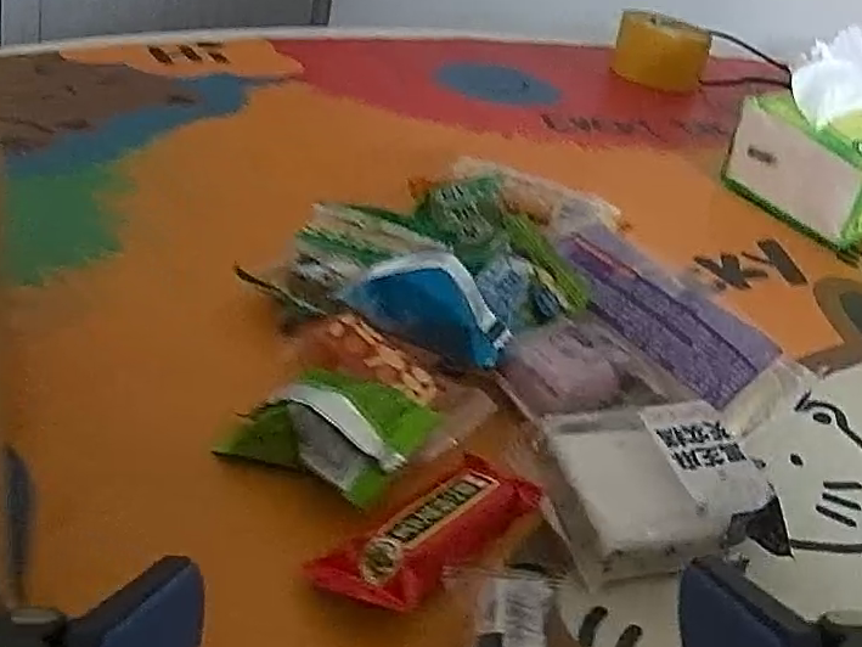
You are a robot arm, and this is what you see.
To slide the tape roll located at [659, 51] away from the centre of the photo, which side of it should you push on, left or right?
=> left
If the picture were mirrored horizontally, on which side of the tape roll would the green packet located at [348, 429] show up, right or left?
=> right
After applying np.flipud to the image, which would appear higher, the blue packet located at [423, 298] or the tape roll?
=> the blue packet
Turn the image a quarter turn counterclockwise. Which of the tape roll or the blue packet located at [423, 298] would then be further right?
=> the blue packet
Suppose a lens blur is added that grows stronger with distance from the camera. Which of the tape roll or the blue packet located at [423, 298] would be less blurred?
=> the blue packet
